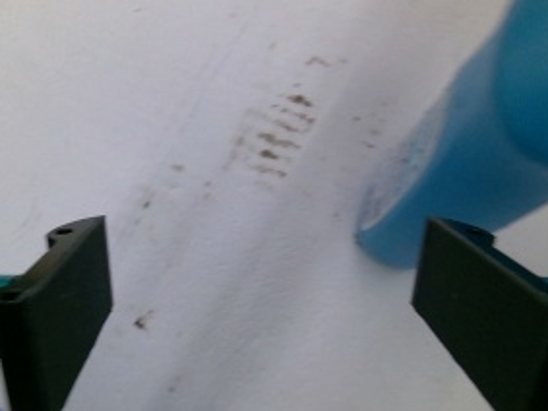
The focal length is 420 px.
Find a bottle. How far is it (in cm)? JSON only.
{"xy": [527, 130], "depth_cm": 11.9}
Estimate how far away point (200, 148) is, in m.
0.285
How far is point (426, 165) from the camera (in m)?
0.165
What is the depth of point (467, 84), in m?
0.143
